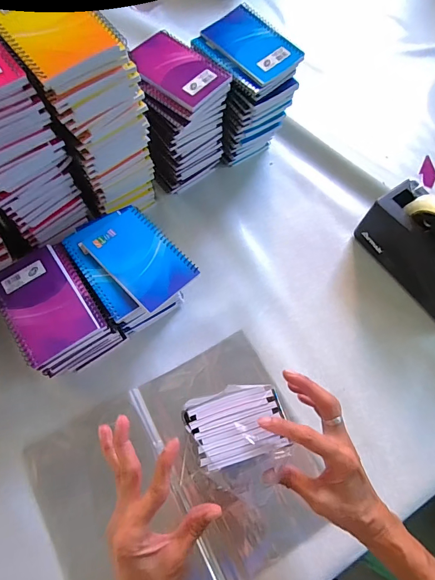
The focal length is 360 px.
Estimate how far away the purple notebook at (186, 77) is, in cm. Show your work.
Edges: (137, 46), (211, 94)
Real size ≈ 12.0 cm
Size in pixels = sqrt((211 - 137)^2 + (94 - 46)^2) = 88 px
Distance from the camera = focal length * real size / size in pixels = 360 * 12.0 / 88 = 49.1 cm
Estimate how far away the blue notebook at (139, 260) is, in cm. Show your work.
Edges: (100, 219), (176, 294)
Real size ≈ 13.3 cm
Size in pixels = sqrt((176 - 100)^2 + (294 - 219)^2) = 107 px
Distance from the camera = focal length * real size / size in pixels = 360 * 13.3 / 107 = 44.7 cm
